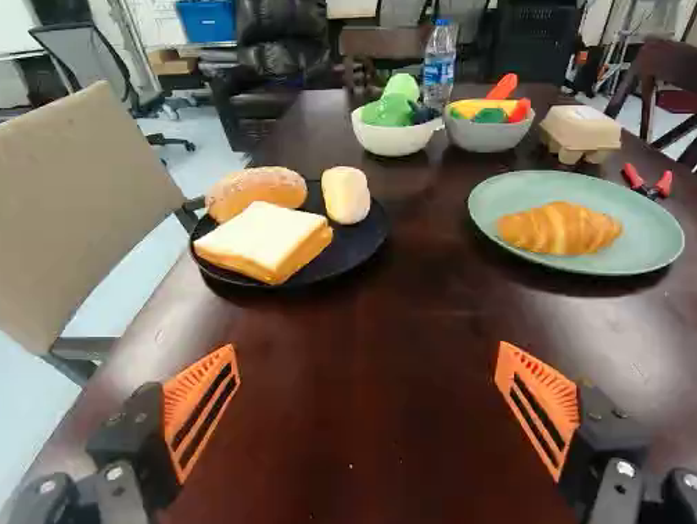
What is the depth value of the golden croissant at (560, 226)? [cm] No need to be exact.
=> around 37 centimeters
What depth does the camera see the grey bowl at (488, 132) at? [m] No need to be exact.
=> around 0.59 meters
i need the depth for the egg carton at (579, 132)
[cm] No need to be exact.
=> around 55 centimeters
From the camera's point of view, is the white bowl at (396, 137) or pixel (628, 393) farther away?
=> the white bowl at (396, 137)
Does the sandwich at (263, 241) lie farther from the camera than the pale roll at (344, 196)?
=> nope
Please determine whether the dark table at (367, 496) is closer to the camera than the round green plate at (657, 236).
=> yep
